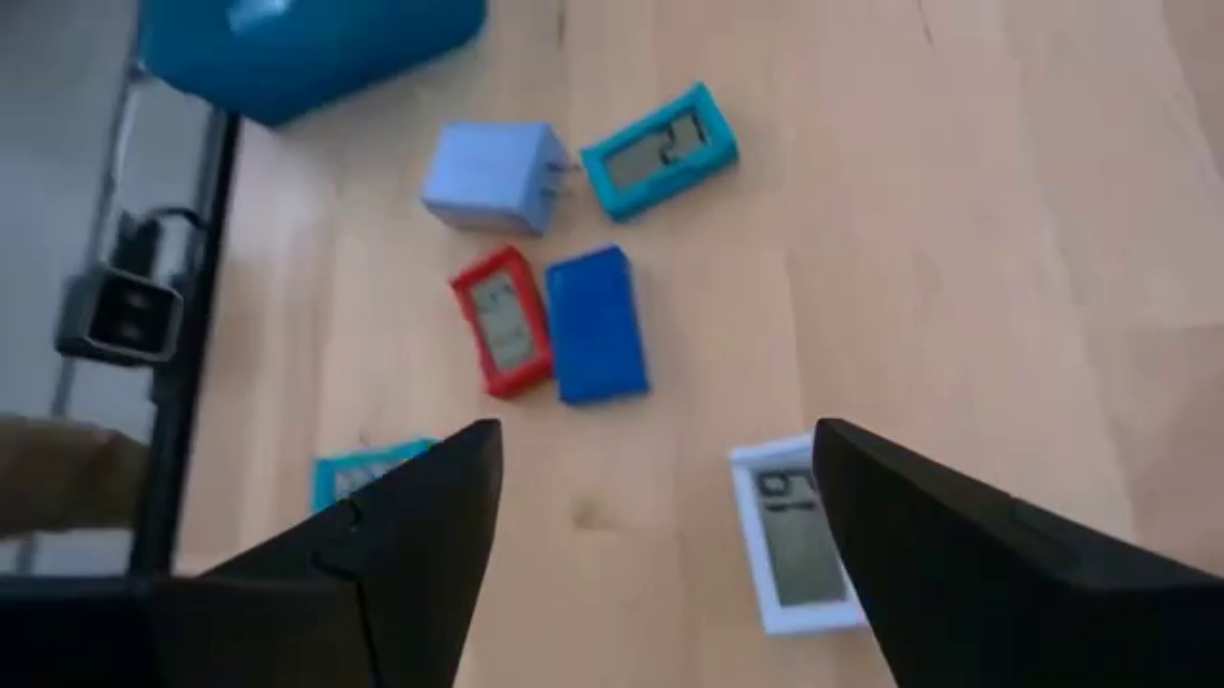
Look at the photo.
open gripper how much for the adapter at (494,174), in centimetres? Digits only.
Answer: 6.4
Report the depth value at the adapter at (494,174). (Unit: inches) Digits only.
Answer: 11.1
